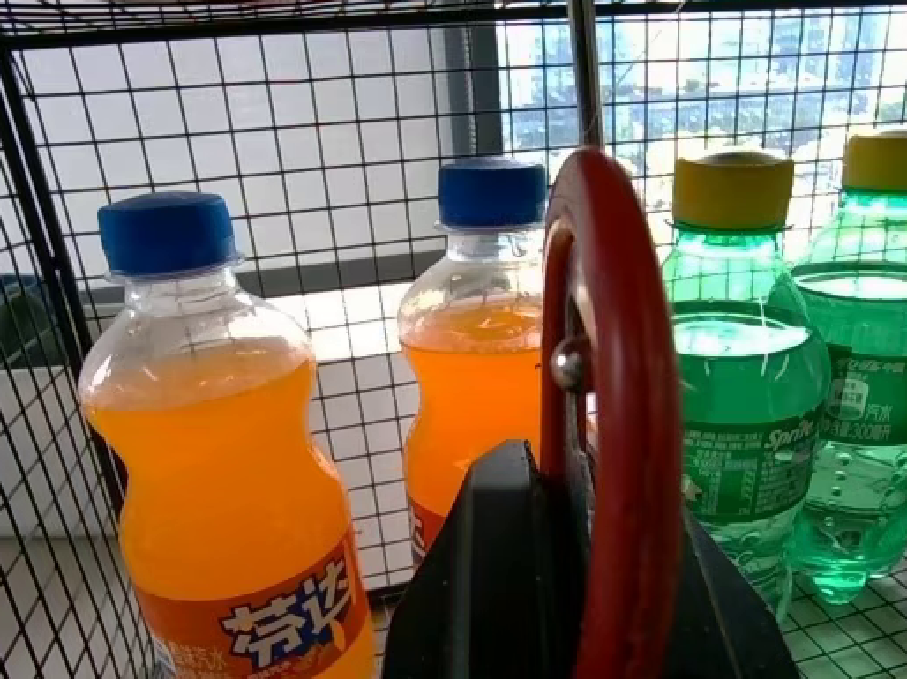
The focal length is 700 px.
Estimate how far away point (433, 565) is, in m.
0.070
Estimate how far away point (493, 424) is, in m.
0.200
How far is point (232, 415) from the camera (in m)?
0.176
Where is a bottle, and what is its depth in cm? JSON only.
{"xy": [196, 383], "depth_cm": 17.3}
